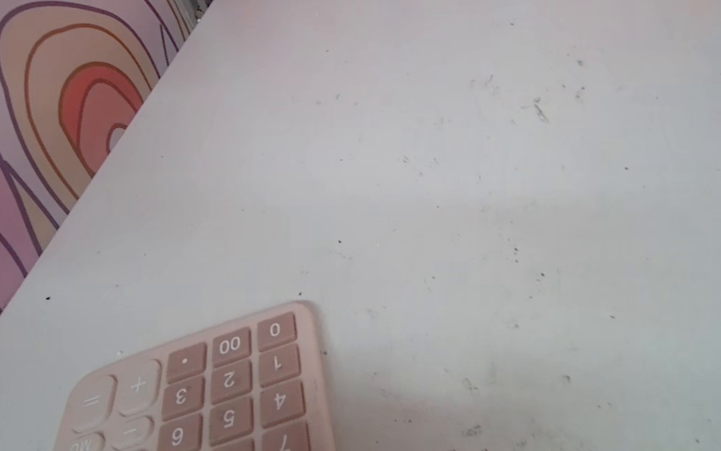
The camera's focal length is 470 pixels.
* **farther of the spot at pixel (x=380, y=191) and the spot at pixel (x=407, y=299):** the spot at pixel (x=380, y=191)
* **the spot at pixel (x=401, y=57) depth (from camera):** 35.0cm
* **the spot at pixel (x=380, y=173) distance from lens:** 28.0cm
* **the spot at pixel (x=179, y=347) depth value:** 22.2cm
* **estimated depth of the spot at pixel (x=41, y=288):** 28.1cm
